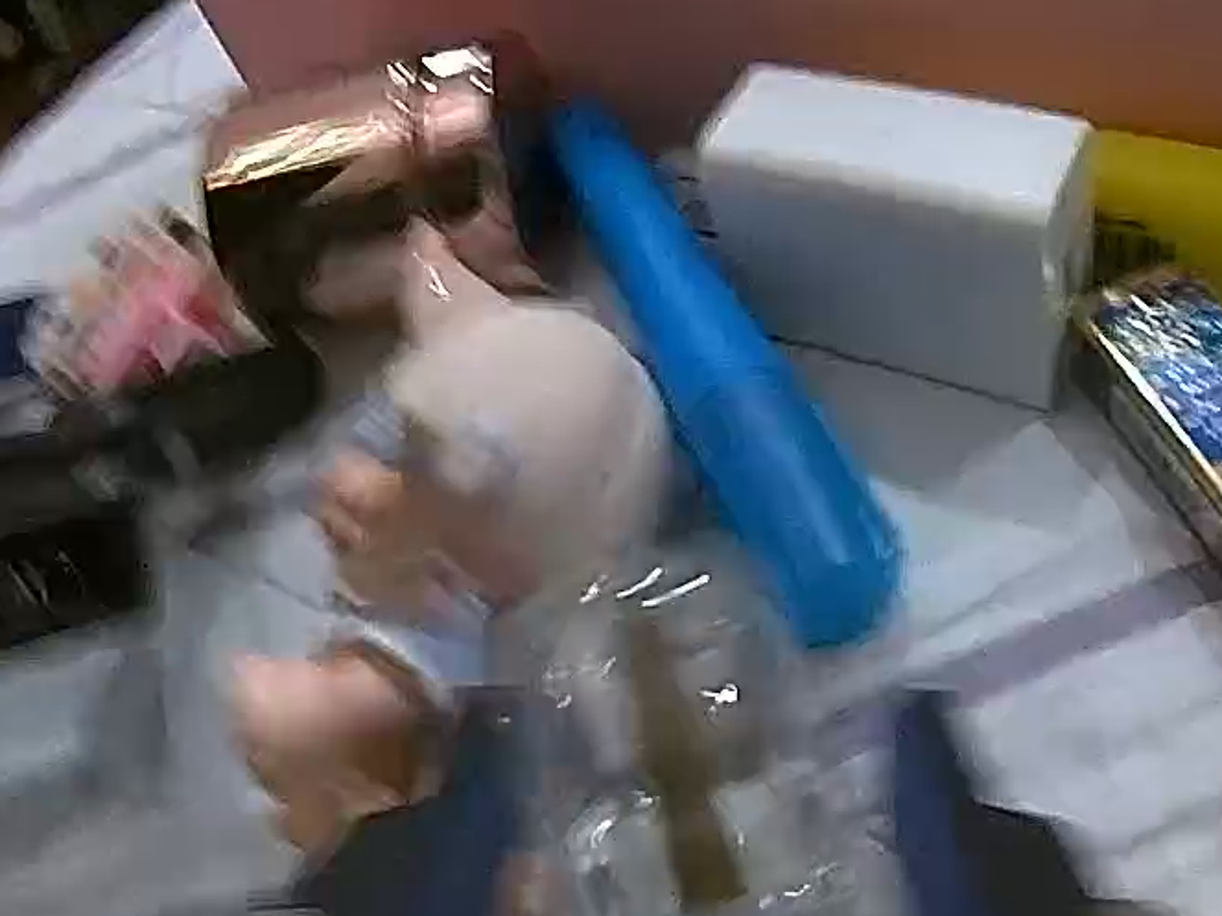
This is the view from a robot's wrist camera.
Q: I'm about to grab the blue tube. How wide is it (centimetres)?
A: approximately 1.5 cm
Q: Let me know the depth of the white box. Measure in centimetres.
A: approximately 14.0 cm
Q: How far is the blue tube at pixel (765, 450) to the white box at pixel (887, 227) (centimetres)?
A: approximately 3.2 cm
